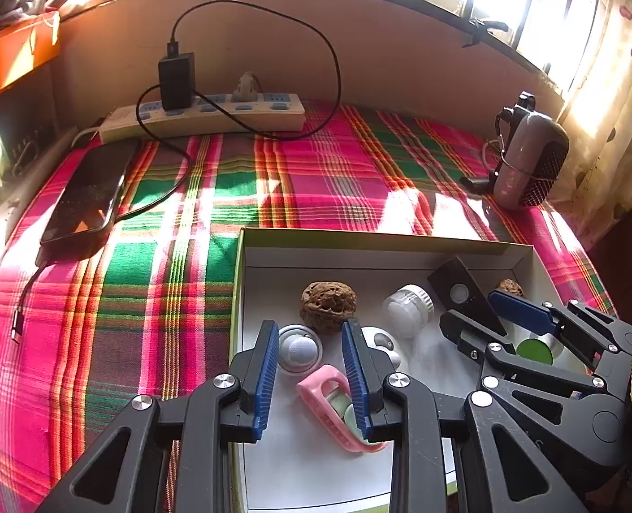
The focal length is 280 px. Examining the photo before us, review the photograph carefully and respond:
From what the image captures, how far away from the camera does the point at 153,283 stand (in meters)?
0.154

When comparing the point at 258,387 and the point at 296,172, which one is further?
the point at 296,172

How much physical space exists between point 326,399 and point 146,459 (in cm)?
8.4

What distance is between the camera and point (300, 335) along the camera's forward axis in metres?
0.119

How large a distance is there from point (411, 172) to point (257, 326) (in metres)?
0.242

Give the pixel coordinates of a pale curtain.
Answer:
(613, 101)

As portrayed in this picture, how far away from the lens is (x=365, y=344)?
0.100m

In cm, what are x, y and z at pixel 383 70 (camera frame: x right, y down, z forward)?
(11.0, -29.7, 35.9)

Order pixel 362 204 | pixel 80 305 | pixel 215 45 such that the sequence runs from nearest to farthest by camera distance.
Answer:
1. pixel 80 305
2. pixel 362 204
3. pixel 215 45

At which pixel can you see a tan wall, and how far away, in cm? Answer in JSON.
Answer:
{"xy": [399, 56], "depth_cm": 34.1}

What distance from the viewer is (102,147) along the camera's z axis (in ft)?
0.748

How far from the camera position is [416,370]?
14.6 centimetres

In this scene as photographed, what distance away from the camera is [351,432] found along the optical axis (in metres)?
0.103

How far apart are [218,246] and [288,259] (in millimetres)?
52

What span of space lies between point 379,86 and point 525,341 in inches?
16.29

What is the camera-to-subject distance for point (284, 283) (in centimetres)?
16.9

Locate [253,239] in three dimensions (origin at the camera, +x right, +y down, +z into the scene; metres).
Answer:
(-0.035, -0.010, 0.153)

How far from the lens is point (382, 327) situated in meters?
0.161

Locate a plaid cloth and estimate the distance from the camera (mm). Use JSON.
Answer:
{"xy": [309, 176], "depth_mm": 247}

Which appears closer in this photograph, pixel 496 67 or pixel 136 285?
pixel 136 285
